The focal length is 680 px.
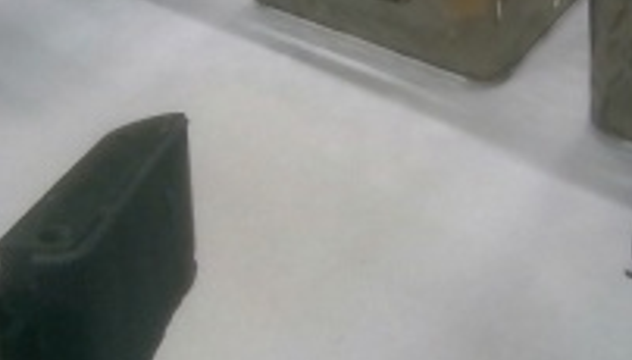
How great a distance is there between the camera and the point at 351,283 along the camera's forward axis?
0.22 meters

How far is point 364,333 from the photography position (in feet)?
0.68

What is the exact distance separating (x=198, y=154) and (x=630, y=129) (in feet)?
0.54

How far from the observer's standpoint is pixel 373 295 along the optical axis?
0.21m

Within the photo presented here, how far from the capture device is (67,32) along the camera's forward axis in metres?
0.38

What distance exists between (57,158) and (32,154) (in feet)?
0.05

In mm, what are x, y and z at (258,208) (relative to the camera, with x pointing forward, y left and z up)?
(252, 21, -10)

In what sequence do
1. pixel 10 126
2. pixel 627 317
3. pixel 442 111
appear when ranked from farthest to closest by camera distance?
pixel 10 126 → pixel 442 111 → pixel 627 317

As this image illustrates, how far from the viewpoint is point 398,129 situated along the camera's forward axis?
0.26 meters

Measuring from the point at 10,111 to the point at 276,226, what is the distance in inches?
6.78

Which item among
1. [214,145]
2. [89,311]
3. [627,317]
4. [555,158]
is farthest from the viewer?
[214,145]

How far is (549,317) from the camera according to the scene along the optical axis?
0.20 meters

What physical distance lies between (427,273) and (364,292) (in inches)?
0.80

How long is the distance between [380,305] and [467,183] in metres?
0.05

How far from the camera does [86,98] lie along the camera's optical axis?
1.080 ft

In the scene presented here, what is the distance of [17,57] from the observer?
14.63 inches

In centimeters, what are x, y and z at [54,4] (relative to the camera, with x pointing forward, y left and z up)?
(40.4, 15.5, 10.5)

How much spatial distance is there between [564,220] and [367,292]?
2.61 inches

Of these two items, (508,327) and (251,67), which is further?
(251,67)

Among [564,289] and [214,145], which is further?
[214,145]

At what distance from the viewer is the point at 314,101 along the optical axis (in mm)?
284

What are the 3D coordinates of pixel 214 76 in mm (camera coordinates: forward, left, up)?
(314, 46, 48)

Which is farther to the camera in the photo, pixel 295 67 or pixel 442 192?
pixel 295 67
